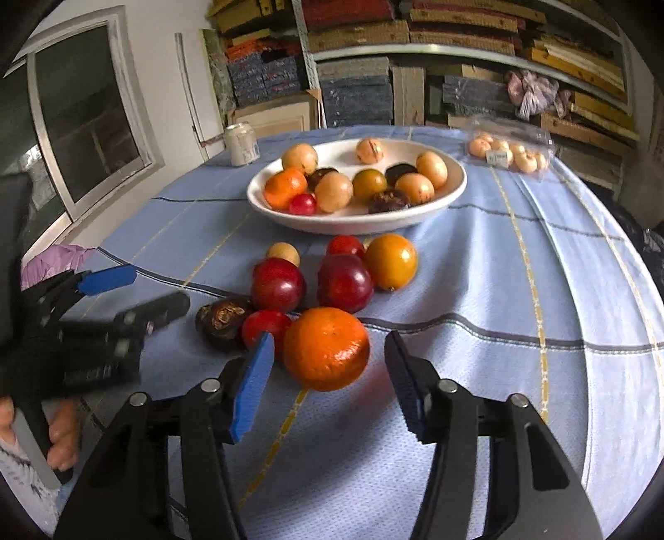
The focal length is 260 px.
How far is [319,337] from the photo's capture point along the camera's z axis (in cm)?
12.0

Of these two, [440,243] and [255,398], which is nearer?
[255,398]

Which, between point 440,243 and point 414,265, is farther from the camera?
point 440,243

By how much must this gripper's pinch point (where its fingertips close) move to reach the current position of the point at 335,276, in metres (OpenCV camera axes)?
(0.003, -0.035, 0.026)

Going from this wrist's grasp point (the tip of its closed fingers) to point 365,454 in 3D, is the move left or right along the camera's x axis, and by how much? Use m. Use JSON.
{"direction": "right", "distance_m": 0.018}

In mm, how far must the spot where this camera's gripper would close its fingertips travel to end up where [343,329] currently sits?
12

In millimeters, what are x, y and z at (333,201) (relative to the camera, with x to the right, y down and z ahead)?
(5, -69, 238)

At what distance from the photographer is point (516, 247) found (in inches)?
7.50

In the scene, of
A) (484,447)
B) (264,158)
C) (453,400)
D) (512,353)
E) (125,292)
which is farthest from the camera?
(264,158)

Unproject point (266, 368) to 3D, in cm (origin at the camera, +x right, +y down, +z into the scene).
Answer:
(-2.6, 4.1, 10.2)

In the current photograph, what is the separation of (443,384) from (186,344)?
180mm

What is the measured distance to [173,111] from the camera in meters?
1.048

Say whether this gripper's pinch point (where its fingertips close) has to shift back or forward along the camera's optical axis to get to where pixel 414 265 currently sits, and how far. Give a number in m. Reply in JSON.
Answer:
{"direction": "forward", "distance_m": 0.039}

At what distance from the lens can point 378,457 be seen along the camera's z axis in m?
0.100

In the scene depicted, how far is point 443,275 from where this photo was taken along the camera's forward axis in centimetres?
18.2

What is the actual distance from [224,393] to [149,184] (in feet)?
4.684

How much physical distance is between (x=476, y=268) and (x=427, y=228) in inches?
2.64

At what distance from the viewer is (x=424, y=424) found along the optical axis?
6.0 centimetres

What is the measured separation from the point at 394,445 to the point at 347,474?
0.089ft

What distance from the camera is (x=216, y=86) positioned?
47.64 inches

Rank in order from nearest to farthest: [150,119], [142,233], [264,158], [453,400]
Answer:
[453,400] → [142,233] → [264,158] → [150,119]

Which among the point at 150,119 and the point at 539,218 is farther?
the point at 150,119

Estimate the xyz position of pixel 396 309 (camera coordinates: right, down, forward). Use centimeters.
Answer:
(4.7, 2.5, 16.9)

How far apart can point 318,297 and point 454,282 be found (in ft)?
0.325

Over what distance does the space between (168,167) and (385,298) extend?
149.3 centimetres

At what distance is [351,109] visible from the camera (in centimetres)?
118.9

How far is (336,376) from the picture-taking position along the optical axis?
0.115 meters
